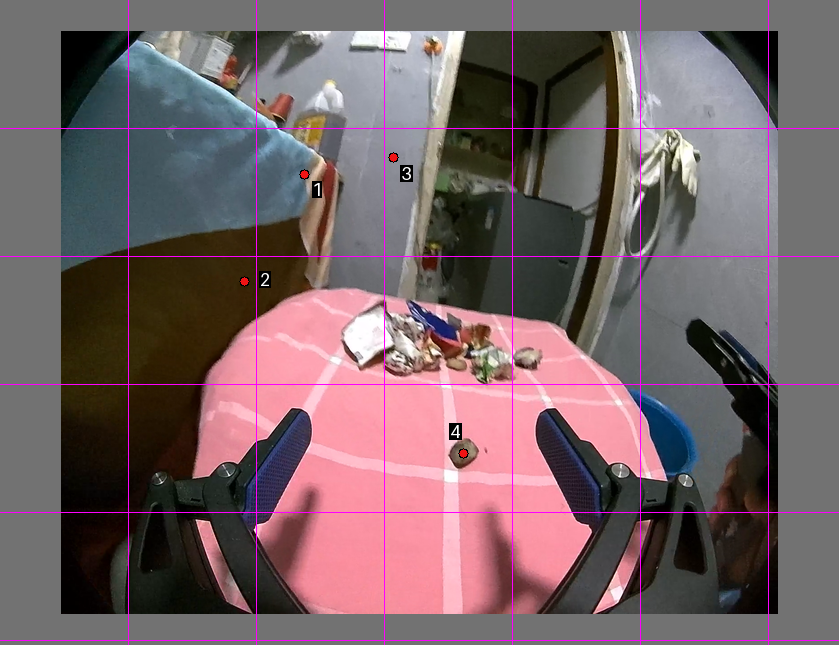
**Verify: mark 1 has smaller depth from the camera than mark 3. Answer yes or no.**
yes

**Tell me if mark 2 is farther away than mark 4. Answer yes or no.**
yes

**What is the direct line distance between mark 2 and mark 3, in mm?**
579mm

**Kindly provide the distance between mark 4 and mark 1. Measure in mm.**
431mm

